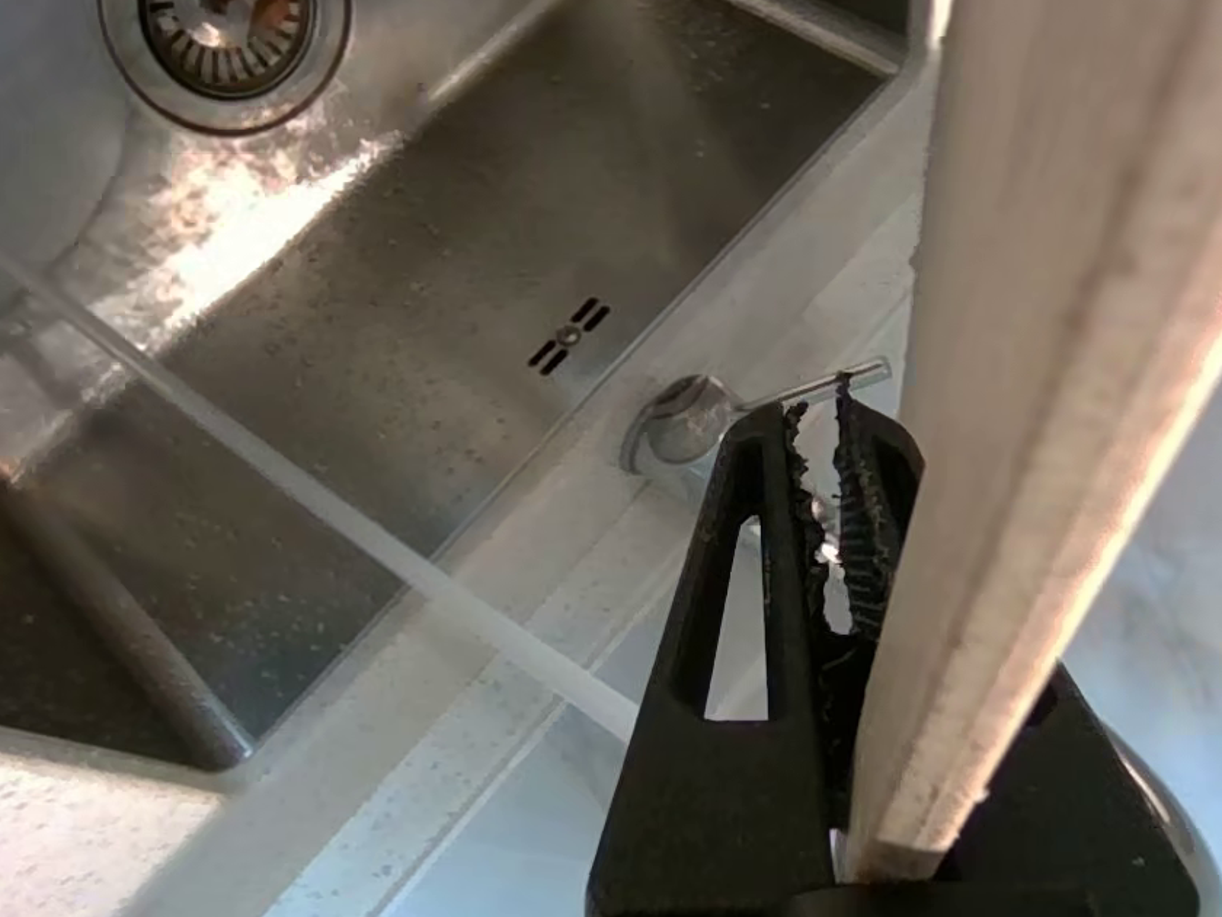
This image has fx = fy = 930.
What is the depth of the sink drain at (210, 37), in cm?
42.6
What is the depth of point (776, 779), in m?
0.082
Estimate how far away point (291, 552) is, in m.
0.441
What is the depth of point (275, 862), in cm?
44.4
